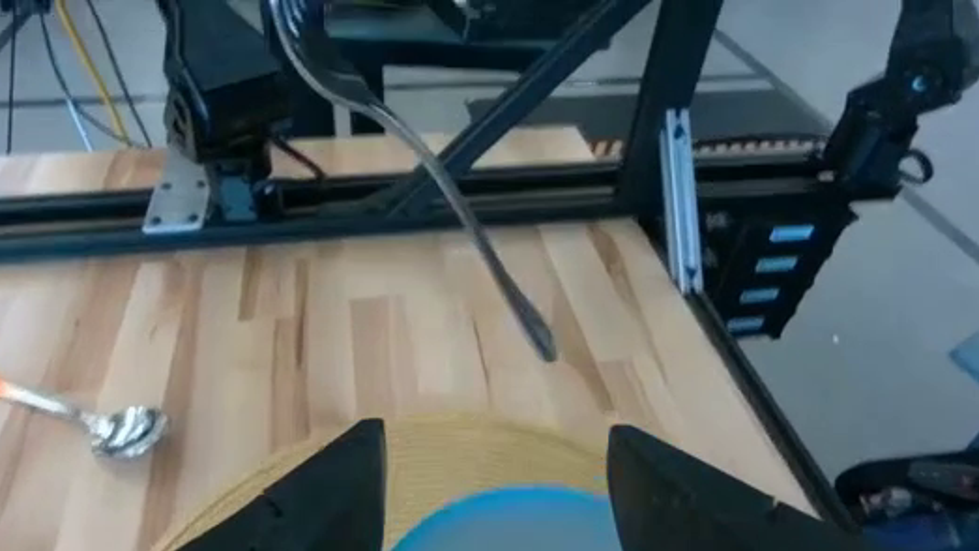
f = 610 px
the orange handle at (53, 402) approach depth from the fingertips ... 0.269 metres
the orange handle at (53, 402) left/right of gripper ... left
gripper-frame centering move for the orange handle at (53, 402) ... left by 0.277 metres / down by 0.120 metres
